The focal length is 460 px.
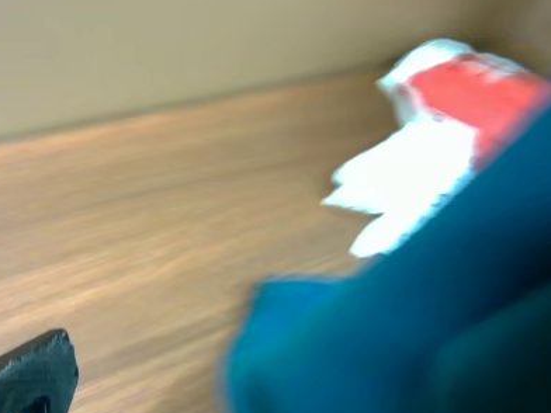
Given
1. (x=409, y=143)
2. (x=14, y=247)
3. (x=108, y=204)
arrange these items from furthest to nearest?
(x=409, y=143) > (x=108, y=204) > (x=14, y=247)

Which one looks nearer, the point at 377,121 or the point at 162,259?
the point at 162,259

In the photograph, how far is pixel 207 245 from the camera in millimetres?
362

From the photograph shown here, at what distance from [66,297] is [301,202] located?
196mm

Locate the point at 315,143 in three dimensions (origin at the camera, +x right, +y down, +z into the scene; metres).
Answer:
(0.040, -0.063, 0.454)

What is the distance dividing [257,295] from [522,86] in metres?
0.397

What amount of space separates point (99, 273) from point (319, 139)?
0.242m

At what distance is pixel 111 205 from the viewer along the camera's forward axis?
0.373 meters

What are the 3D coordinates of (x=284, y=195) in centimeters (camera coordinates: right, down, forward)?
(0.8, -0.9, 40.5)

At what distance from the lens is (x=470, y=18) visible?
1.917 feet

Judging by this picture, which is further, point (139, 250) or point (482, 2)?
point (482, 2)

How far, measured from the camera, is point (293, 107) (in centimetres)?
48.7

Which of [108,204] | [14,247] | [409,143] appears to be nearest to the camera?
[14,247]

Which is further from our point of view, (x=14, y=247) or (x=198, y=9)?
(x=198, y=9)

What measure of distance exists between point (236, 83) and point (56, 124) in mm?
176

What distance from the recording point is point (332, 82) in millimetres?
527

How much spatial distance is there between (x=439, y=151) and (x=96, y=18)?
1.070 feet

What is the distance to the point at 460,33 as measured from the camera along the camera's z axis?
600mm

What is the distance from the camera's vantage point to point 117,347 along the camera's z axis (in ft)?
0.993

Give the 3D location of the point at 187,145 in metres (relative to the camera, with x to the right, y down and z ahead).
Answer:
(-0.081, -0.057, 0.428)

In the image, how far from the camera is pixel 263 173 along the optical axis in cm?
41.9

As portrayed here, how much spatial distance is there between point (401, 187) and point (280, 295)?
15.4cm

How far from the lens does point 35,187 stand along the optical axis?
1.230ft
